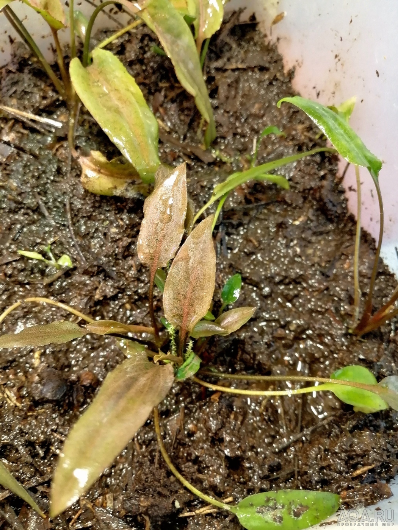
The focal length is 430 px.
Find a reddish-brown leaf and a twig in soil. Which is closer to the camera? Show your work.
Reddish-brown leaf: at (191, 279), depth: about 16.5 cm
Twig in soil: at (72, 231), depth: about 23.3 cm
Comparison: 16.5 < 23.3
Closer: reddish-brown leaf
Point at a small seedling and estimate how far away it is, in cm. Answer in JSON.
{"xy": [52, 259], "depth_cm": 22.8}
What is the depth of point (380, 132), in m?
0.227
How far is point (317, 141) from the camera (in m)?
0.265
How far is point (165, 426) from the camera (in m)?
0.202
